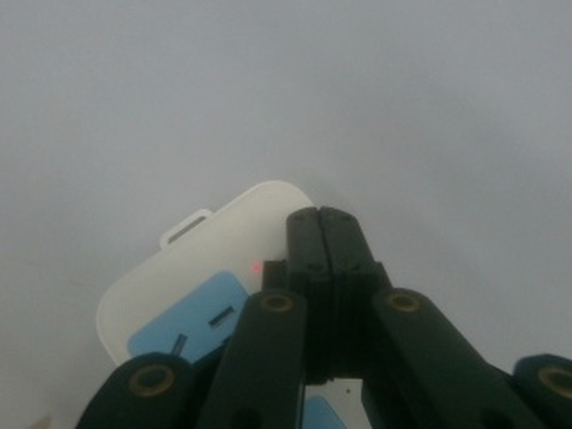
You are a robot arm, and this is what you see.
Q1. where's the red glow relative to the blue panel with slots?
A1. The red glow is on the white case, right next to a corner of the blue panel.

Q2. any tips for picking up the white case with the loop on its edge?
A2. Grip it gently by its edges, keep clear of the slots.

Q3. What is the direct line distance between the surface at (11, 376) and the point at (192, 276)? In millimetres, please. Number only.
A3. 75

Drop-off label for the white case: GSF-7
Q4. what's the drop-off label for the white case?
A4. The white case's drop-off label is GSF-7.

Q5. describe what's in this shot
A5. A dark gripper with its fingers closed is over a white rounded case with blue slotted panels and a small red light, lying on a plain grey-white surface.

